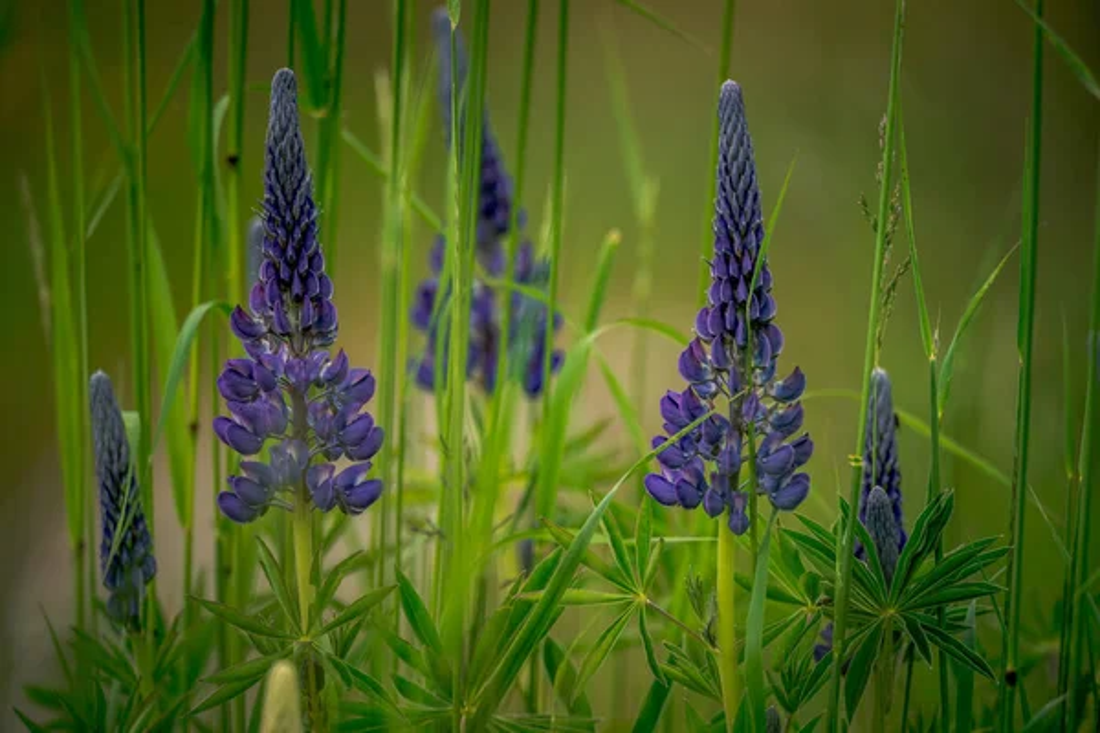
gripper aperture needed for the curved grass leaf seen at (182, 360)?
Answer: About 7 mm
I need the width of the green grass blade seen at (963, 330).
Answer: About 4 mm
